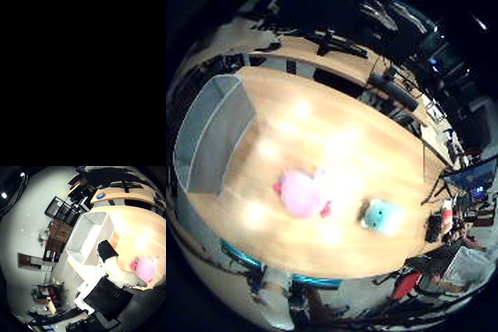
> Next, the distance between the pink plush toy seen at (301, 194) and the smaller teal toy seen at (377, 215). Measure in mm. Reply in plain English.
Best guess: 223 millimeters.
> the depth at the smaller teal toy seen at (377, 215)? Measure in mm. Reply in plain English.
281 millimeters.
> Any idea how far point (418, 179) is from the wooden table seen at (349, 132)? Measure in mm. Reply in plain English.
That's roughly 436 millimeters.
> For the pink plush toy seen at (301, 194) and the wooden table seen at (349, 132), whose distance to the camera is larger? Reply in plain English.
I think the wooden table.
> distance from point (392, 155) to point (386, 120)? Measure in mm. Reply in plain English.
Best guess: 184 millimeters.
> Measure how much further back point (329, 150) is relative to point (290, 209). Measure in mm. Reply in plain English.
That's about 124 millimeters.
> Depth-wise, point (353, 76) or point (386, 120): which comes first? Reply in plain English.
Point (353, 76), by the look of it.
